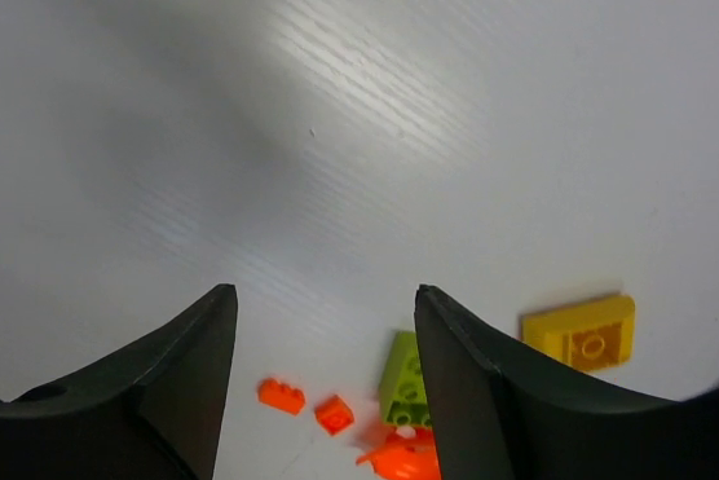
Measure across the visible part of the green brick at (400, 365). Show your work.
Physical size ≈ 5.0 cm
Edge pixels: (398, 331), (406, 424)
Size in the image = √((406 - 398)² + (424 - 331)²) = 93 px
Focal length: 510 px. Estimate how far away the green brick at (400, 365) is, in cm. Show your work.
Depth = focal length × physical size / size in the image = 510 × 5.0 / 93 = 27.4 cm
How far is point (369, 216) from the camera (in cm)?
24.4
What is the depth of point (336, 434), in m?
0.28
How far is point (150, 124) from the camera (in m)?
0.21
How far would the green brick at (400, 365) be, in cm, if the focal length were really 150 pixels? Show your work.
Depth = focal length × physical size / size in the image = 150 × 5.0 / 93 = 8.1 cm
